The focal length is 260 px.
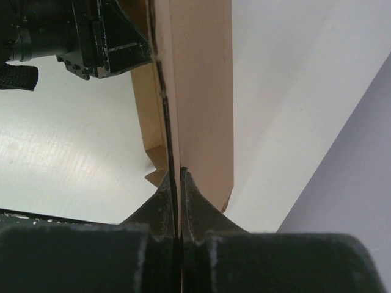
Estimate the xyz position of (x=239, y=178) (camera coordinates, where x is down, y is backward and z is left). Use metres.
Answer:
(0.060, -0.498, -0.082)

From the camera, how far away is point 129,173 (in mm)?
365

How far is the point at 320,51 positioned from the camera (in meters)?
0.48

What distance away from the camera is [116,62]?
0.772 ft

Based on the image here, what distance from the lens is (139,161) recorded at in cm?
36.7

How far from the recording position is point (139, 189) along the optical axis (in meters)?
0.39

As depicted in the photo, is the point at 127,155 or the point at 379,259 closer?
the point at 127,155

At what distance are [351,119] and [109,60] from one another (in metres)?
0.60

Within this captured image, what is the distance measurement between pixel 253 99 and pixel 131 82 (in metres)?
0.21

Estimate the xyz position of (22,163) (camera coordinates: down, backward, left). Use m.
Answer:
(0.019, -0.286, 0.195)

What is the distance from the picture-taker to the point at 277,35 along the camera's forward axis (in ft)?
1.36

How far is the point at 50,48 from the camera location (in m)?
0.20

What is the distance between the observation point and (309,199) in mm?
669

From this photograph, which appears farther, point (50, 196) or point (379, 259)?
point (379, 259)

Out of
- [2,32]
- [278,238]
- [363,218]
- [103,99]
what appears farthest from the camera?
[363,218]

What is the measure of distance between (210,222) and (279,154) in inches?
19.02

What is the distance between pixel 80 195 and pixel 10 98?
5.69 inches

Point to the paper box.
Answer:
(204,92)
